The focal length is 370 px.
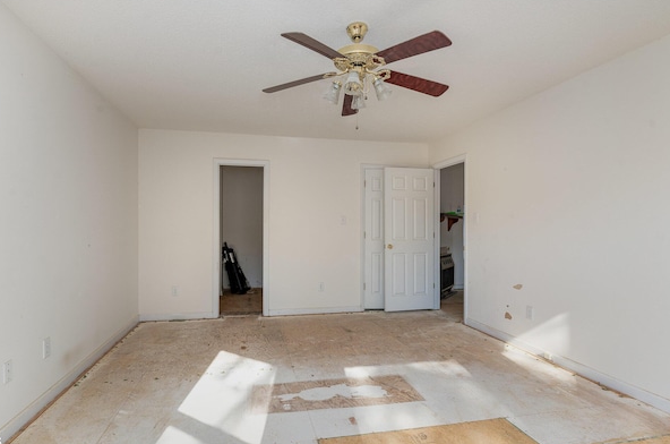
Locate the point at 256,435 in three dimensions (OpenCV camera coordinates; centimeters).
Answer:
(-45, 122, 208)

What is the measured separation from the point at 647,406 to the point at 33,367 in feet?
13.0

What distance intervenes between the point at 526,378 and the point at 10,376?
3.48 metres

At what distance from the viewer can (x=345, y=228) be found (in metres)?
5.15

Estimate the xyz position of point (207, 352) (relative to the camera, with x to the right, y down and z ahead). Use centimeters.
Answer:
(-121, 124, 344)

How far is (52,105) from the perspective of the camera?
253 cm

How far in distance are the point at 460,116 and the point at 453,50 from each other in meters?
1.60

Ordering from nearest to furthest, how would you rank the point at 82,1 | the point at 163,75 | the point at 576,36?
the point at 82,1, the point at 576,36, the point at 163,75

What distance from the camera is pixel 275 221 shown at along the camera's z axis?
491cm

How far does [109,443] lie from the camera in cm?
199

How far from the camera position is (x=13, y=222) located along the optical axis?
207 centimetres

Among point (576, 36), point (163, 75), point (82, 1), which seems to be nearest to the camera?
point (82, 1)

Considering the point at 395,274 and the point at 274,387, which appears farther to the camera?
the point at 395,274

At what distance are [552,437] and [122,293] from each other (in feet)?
13.2

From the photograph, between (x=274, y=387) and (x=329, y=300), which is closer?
(x=274, y=387)

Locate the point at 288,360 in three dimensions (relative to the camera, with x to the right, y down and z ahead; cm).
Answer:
(-42, 124, 326)

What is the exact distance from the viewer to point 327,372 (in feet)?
9.87

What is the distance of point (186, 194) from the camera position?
184 inches

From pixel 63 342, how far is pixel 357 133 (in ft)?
12.3

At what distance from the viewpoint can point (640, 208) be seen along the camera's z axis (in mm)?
2577

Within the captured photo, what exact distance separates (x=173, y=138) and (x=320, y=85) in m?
2.40

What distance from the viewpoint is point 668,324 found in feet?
7.87

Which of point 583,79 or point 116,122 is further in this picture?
point 116,122
